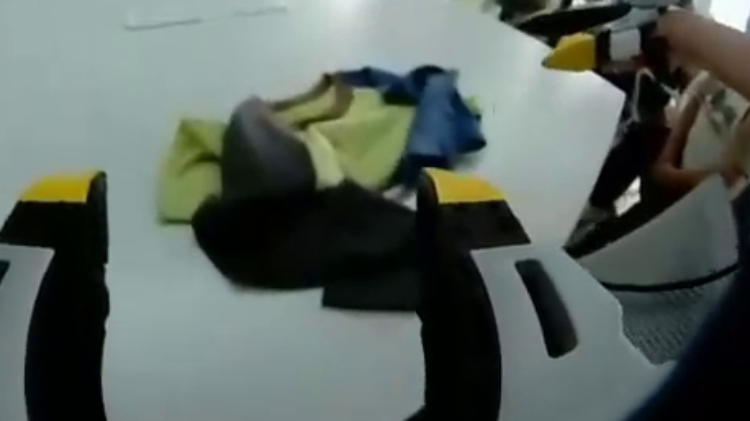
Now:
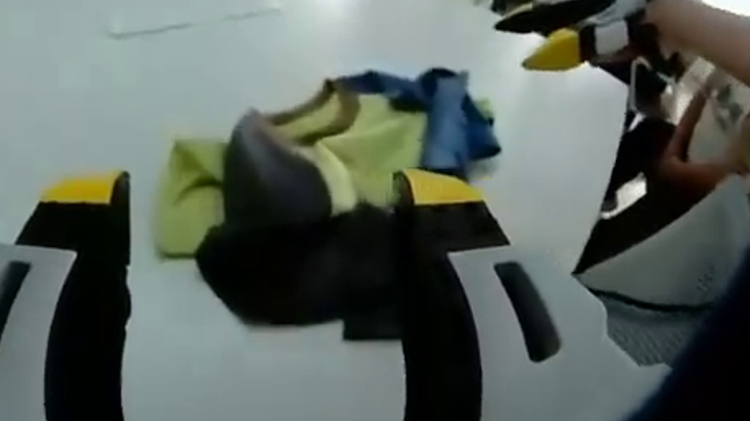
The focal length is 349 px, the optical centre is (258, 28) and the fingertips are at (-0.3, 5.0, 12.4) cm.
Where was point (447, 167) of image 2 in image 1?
[432, 156]
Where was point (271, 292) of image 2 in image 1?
[259, 258]
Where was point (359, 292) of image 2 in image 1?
[340, 261]
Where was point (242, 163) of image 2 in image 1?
[239, 143]
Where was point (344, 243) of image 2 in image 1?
[329, 216]
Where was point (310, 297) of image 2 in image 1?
[296, 264]
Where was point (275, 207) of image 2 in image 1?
[267, 181]
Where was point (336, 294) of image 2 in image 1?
[320, 262]
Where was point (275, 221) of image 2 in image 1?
[266, 194]
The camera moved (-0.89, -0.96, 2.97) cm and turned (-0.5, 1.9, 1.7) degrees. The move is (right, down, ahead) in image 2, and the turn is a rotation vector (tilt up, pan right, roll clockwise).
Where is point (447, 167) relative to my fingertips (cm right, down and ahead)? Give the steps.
Match in image 1: (432, 156)
Lens distortion: too large to triangulate
Depth by eye ~ 23.8 cm
Right of the camera ~ 15.5 cm
Down from the camera ~ 11.4 cm
From the fingertips = (right, down, depth) - fingertips = (15.5, 11.4, 23.8) - (-0.3, 5.0, 12.4) = (15.8, 6.4, 11.4) cm
If I closed now, would that point be between the fingertips? no
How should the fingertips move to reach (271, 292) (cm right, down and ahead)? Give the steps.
Match in image 1: (259, 258)
Lens distortion: too large to triangulate
Depth by eye ~ 16.8 cm
Right of the camera ~ 0.8 cm
Down from the camera ~ 16.1 cm
From the fingertips = (right, down, depth) - fingertips = (0.8, 16.1, 16.8) - (-0.3, 5.0, 12.4) = (1.1, 11.1, 4.4) cm
If I closed now, would that point be between the fingertips? no
